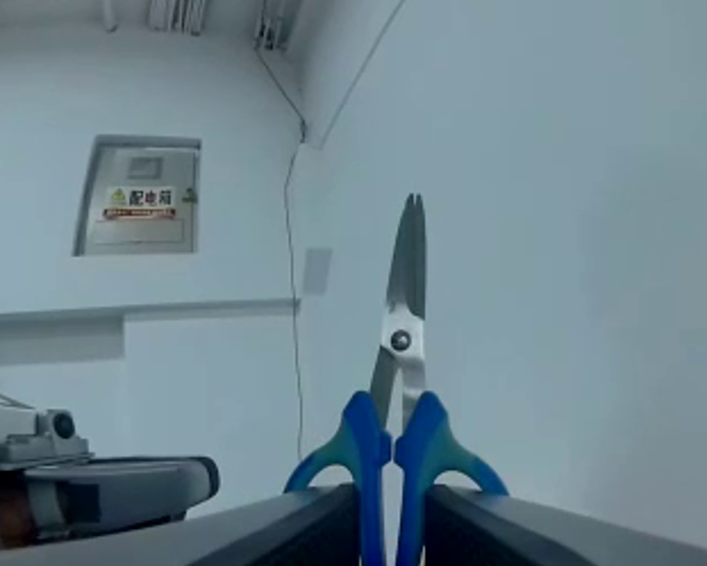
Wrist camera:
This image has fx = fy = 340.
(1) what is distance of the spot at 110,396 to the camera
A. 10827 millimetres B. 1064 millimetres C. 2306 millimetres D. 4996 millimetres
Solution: B
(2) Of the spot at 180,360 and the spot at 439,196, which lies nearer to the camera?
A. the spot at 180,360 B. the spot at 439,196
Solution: B
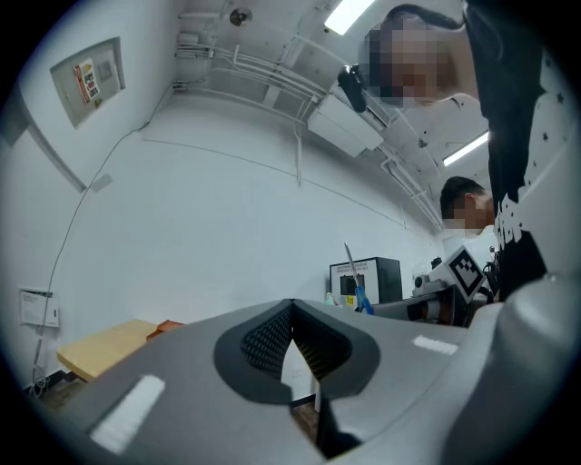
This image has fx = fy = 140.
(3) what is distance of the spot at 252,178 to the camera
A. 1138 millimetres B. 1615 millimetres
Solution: A
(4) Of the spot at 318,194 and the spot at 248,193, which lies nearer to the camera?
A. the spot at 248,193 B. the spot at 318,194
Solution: A
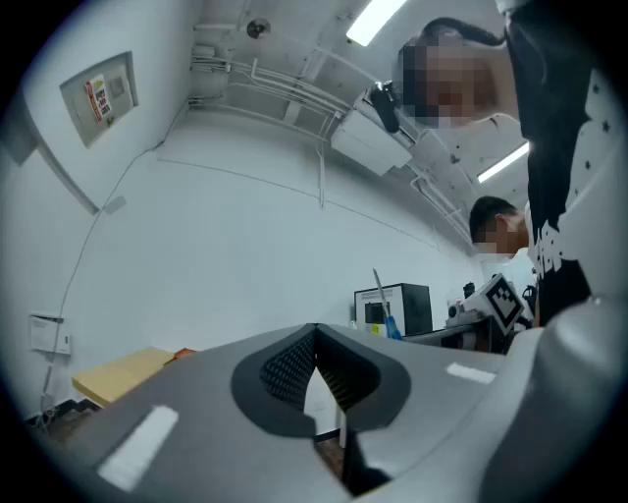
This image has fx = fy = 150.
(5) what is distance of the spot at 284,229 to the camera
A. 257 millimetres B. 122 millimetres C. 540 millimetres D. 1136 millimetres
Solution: D
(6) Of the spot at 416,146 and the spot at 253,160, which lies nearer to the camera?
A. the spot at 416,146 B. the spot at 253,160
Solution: B
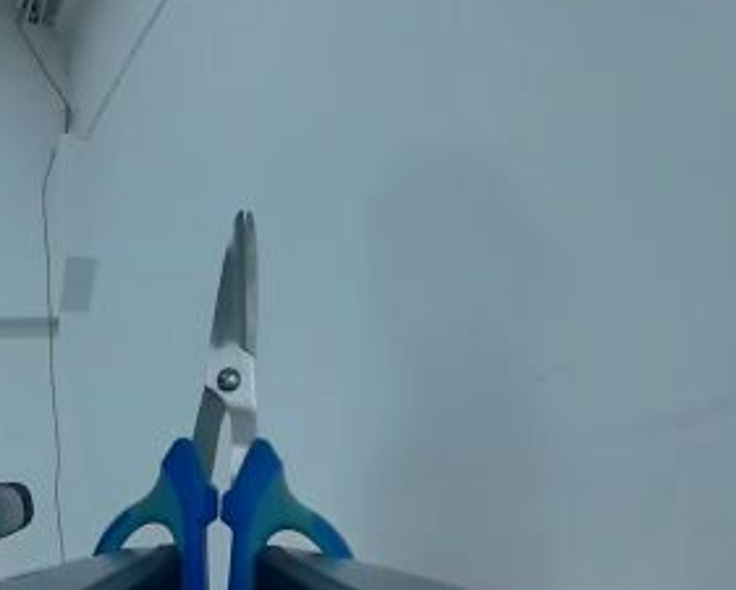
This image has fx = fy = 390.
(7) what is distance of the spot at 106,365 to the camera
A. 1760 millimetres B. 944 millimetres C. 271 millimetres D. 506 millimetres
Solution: B
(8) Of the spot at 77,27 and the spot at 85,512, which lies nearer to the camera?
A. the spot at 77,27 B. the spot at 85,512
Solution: B
